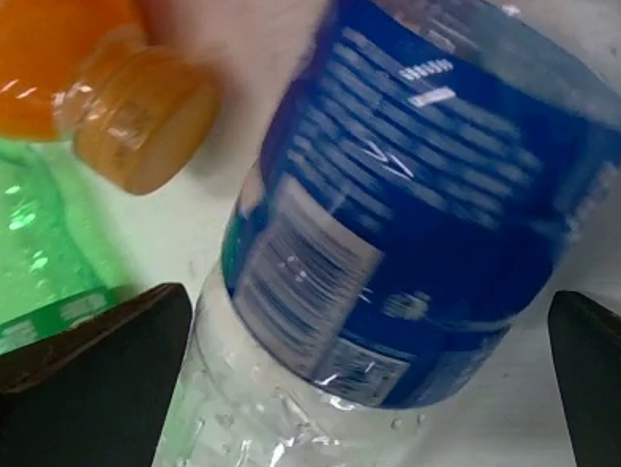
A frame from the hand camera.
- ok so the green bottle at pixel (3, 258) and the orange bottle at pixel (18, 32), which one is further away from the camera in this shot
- That would be the green bottle.
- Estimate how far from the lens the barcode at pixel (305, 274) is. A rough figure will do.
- The depth is 5 inches.
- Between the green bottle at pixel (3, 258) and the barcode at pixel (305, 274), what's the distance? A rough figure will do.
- About 6 inches, straight-line.
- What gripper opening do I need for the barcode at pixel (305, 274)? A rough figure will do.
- roughly 1 inch
